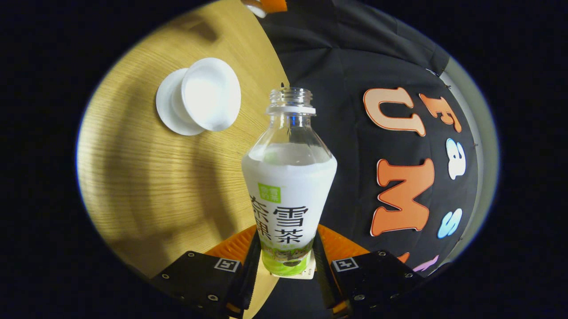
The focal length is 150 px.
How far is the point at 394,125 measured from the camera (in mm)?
453

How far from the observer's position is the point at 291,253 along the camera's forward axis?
9.6cm

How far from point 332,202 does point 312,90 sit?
54.3 centimetres

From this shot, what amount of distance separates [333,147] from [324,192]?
19.78 inches

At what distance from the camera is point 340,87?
0.495 meters

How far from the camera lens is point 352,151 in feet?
1.685

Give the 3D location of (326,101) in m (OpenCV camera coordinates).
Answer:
(0.177, -0.300, 0.544)

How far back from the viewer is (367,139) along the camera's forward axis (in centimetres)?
49.6

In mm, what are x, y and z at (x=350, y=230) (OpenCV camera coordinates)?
(257, 304, 464)

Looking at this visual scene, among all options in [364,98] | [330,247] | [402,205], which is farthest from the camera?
[364,98]

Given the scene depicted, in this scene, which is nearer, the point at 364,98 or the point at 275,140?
the point at 275,140

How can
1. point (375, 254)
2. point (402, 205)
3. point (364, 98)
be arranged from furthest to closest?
point (364, 98), point (402, 205), point (375, 254)

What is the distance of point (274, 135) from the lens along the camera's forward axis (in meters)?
0.079

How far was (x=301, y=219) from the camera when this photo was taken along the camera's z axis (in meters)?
0.082

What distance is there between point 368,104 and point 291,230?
63.7 cm

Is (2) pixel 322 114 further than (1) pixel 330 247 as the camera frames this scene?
Yes

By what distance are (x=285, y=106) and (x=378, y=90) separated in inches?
26.63

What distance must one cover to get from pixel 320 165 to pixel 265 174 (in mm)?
29

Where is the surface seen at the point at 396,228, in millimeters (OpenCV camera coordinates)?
(445, 302, 384)

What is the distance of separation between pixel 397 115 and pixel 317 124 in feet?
1.245

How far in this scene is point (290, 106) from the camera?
0.245 feet

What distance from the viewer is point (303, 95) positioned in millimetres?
75

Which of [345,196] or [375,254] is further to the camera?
[345,196]
